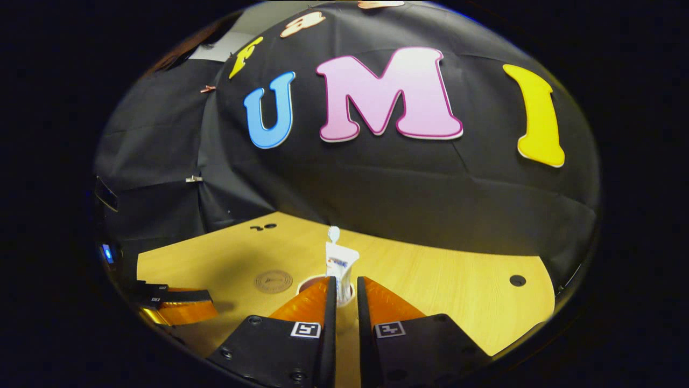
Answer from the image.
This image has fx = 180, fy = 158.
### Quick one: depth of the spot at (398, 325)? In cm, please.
That's 6.2 centimetres.

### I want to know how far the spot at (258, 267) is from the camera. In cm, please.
The depth is 37.4 centimetres.

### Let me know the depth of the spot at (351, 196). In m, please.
Looks like 0.505 metres.

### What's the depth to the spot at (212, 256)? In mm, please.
It's roughly 393 millimetres from the lens.

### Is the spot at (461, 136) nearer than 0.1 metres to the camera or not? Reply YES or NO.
NO.

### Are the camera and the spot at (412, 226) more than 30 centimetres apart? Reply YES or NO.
YES.

